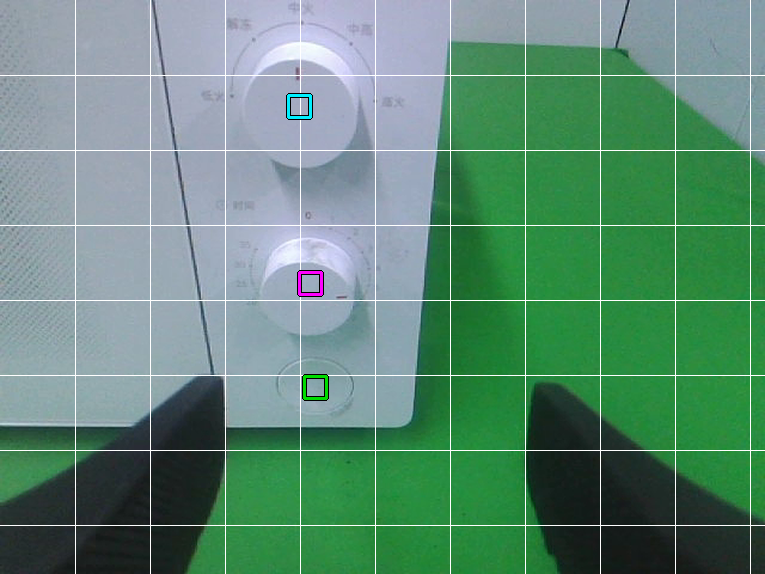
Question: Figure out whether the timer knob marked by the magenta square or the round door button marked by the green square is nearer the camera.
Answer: timer knob

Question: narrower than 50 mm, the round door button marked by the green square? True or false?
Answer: true

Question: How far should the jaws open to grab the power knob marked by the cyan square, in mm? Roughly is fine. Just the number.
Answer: 35

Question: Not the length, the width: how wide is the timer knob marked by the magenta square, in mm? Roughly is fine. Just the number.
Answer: 36

